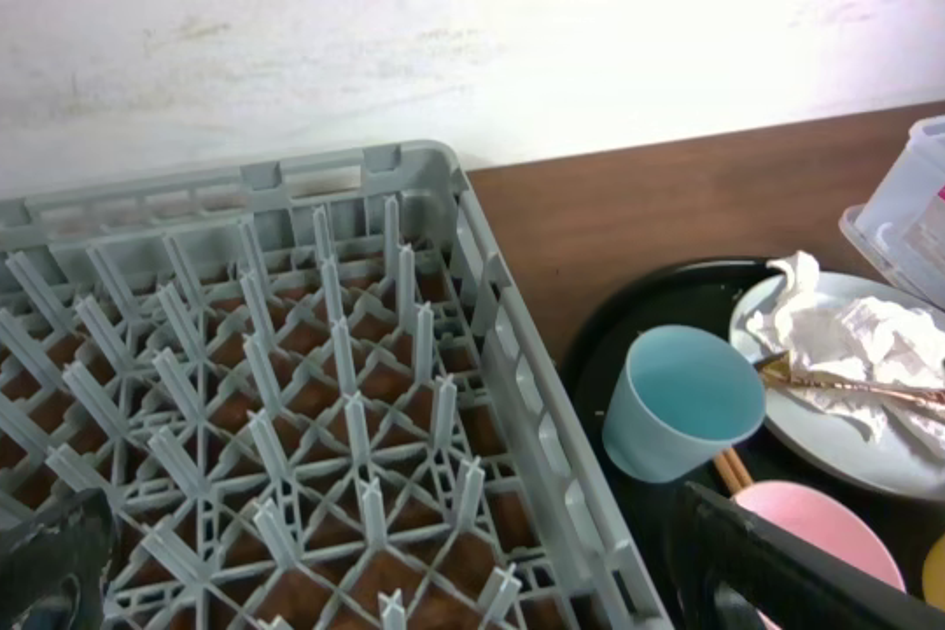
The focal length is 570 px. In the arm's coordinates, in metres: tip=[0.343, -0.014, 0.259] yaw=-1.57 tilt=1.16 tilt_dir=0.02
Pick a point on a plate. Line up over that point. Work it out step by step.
Plate: at (893, 466)
Going straight down, the gripper lands: below the image
Offset right in the image ≈ 0.322 m
Offset up in the image ≈ 0.132 m
Image right, in the arm's axes = (cos(yaw), sin(yaw)) = (cos(-1.57), sin(-1.57)) = (0.001, -1.000)
Image up, in the arm's axes = (-sin(yaw), cos(yaw)) = (1.000, 0.001)
Move = offset right × image right + offset up × image up = 0.322 × (0.001, -1.000) + 0.132 × (1.000, 0.001) = (0.132, -0.322) m
New position = tip + move = (0.343, -0.014) + (0.132, -0.322) = (0.475, -0.336) m
Distance to move = √(0.132² + (-0.322)²) = 0.348 m
Already lined up (within 0.02 m)? 0.348 ≥ 0.02, so no
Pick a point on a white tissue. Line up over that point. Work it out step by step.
White tissue: at (870, 340)
Going straight down, the gripper lands: below the image
Offset right in the image ≈ 0.318 m
Offset up in the image ≈ 0.203 m
Image right, in the arm's axes = (cos(yaw), sin(yaw)) = (cos(-1.57), sin(-1.57)) = (0.001, -1.000)
Image up, in the arm's axes = (-sin(yaw), cos(yaw)) = (1.000, 0.001)
Move = offset right × image right + offset up × image up = 0.318 × (0.001, -1.000) + 0.203 × (1.000, 0.001) = (0.203, -0.318) m
New position = tip + move = (0.343, -0.014) + (0.203, -0.318) = (0.546, -0.332) m
Distance to move = √(0.203² + (-0.318)²) = 0.377 m
Already lined up (within 0.02 m)? 0.377 ≥ 0.02, so no
